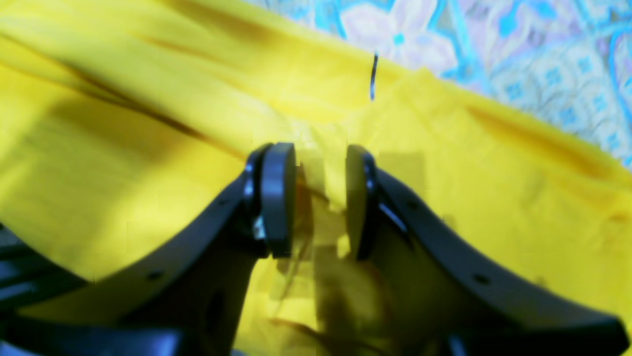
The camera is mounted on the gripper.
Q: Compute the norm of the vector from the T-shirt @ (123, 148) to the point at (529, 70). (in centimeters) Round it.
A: Looks like 27cm.
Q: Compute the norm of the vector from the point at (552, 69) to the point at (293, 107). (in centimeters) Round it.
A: Looks like 17cm.
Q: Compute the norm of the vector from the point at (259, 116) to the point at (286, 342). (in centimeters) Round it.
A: Looks like 13cm.
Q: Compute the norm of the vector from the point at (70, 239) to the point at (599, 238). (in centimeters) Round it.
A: Looks like 33cm.
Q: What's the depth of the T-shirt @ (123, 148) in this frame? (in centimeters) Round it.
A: Roughly 17cm.
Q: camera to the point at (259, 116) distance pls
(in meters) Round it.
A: 0.17m from the camera.
